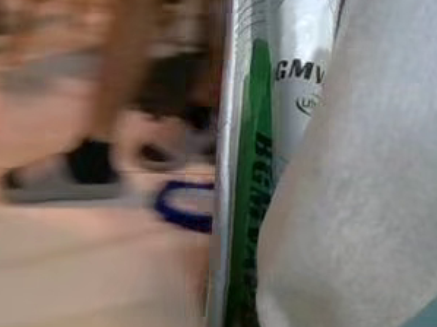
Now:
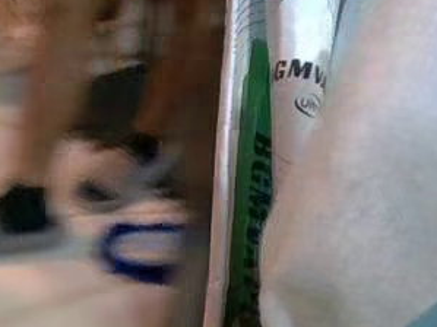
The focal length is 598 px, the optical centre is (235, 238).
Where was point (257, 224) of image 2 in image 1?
on the gripper
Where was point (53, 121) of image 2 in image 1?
[120, 83]
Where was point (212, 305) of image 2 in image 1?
on the gripper
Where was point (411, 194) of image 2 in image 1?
moved
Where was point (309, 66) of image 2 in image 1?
moved
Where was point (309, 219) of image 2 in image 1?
moved
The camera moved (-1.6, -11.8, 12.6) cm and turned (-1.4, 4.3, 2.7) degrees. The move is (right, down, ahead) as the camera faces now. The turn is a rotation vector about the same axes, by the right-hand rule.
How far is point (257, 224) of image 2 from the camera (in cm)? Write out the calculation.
Match in image 1: it moves with the camera, so can't triangulate
Estimated depth ≈ 10.3 cm
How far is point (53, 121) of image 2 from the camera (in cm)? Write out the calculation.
Match in image 1: (120, 83)
Lens distortion: small
With the camera's turn undone = (120, 83) rotated by (1.4, -4.3, -2.7) degrees = (64, 71)
Shift in y = 71 - 121 = -50 px
Pixels from centre = 71 - 238 = -167 px
Depth = (focal length * move down - pixels from centre * move ahead) / shift = (598 * (-11.8) - (-167) * 12.6) / (-50) = (-7056.4 - (-2104.2)) / (-50) = -4952.2 / (-50) = 99.0 cm
